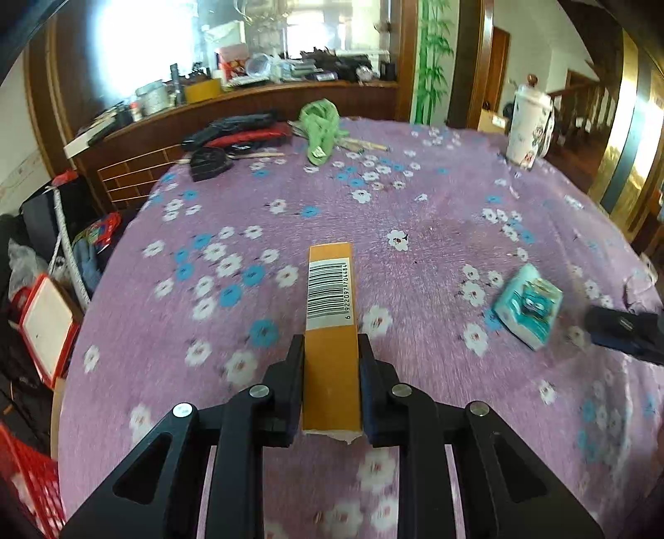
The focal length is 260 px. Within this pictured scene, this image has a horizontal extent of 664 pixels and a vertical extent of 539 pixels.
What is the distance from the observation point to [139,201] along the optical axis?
2.379ft

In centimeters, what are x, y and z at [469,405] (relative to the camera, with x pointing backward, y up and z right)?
(-6.6, -4.2, 4.5)

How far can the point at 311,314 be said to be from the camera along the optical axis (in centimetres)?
11.8

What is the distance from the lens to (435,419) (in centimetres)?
6.2

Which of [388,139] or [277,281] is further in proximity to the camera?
[388,139]

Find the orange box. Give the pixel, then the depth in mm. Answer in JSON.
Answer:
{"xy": [330, 332], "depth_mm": 110}

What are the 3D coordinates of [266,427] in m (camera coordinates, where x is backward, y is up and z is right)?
(-0.066, -0.046, -0.020)

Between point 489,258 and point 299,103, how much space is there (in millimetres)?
596

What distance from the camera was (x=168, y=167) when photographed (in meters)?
0.630

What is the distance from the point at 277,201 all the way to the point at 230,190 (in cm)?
7.7

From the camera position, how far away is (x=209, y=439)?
6.3cm

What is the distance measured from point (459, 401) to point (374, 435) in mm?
107

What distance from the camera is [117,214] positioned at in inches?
25.44

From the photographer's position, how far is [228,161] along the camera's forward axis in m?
0.342

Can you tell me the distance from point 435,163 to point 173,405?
45.6 cm

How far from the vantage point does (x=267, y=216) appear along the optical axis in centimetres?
26.2

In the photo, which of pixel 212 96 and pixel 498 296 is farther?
pixel 212 96

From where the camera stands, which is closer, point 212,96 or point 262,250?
point 262,250
